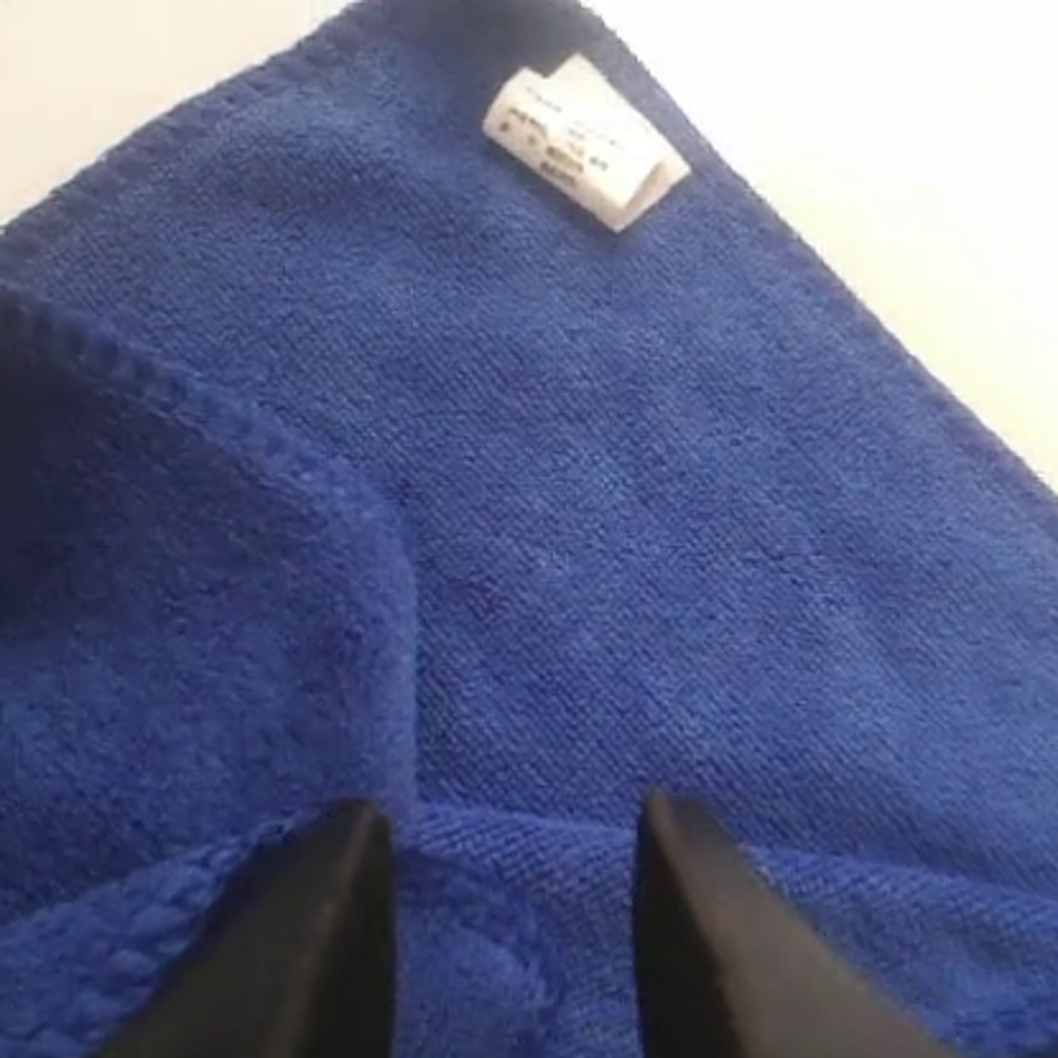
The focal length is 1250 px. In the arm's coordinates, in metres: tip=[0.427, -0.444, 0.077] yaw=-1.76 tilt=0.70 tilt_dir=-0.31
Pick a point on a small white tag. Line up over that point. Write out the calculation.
Small white tag: pixel (564, 126)
Where the gripper would land: (489, 905)
Offset right in the picture ≈ 0.012 m
Offset up in the picture ≈ 0.112 m
Picture right, in the arm's axes = (cos(yaw), sin(yaw)) = (cos(-1.76), sin(-1.76)) = (-0.188, -0.982)
Picture up, in the arm's axes = (-sin(yaw), cos(yaw)) = (0.982, -0.188)
Move = offset right × picture right + offset up × picture up = 0.012 × (-0.188, -0.982) + 0.112 × (0.982, -0.188) = (0.108, -0.033) m
New position = tip + move = (0.427, -0.444) + (0.108, -0.033) = (0.535, -0.477) m
Distance to move = √(0.108² + (-0.033)²) = 0.113 m
Already lined up (within 0.02 m)? 0.113 ≥ 0.02, so no
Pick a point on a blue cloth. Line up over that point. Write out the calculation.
Blue cloth: pixel (304, 470)
Where the gripper would land: (489, 905)
Offset right in the picture ≈ -0.023 m
Offset up in the picture ≈ 0.051 m
Picture right, in the arm's axes = (cos(yaw), sin(yaw)) = (cos(-1.76), sin(-1.76)) = (-0.188, -0.982)
Picture up, in the arm's axes = (-sin(yaw), cos(yaw)) = (0.982, -0.188)
Move = offset right × picture right + offset up × picture up = -0.023 × (-0.188, -0.982) + 0.051 × (0.982, -0.188) = (0.054, 0.013) m
New position = tip + move = (0.427, -0.444) + (0.054, 0.013) = (0.481, -0.431) m
Distance to move = √(0.054² + 0.013²) = 0.056 m
Already lined up (within 0.02 m)? 0.056 ≥ 0.02, so no
